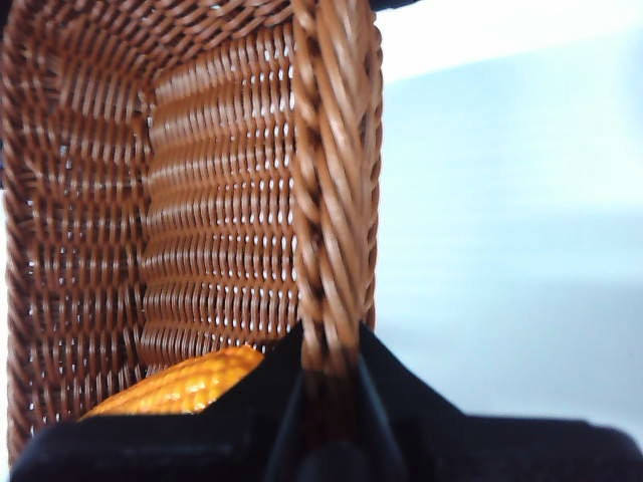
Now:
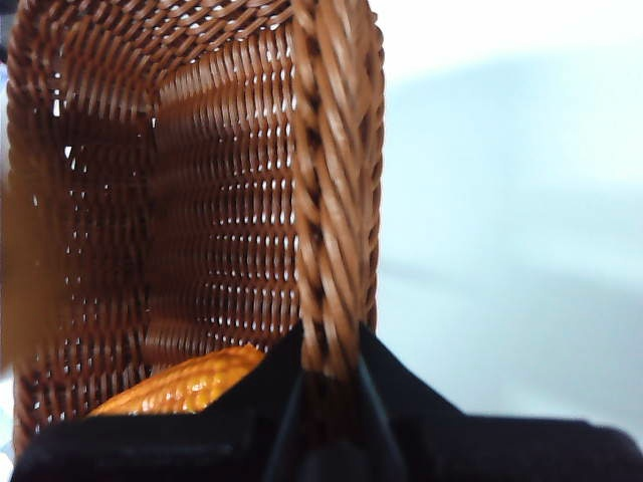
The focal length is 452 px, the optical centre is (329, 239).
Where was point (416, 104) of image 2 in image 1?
hidden
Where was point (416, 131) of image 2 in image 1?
hidden
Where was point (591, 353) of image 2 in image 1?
hidden
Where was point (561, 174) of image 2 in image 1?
[412, 251]
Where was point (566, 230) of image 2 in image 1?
[421, 298]
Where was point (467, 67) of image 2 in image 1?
hidden
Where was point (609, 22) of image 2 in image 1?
[434, 122]
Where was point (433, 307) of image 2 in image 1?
hidden
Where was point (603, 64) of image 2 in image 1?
[433, 157]
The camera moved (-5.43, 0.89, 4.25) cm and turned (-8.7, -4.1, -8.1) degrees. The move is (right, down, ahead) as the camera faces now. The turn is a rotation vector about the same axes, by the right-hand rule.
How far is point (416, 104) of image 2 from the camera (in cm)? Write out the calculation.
Same point in image 1: hidden, so can't triangulate
Depth by eye ≈ 34.0 cm
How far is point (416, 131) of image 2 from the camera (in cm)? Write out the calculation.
Same point in image 1: hidden, so can't triangulate
Depth by eye ≈ 33.3 cm
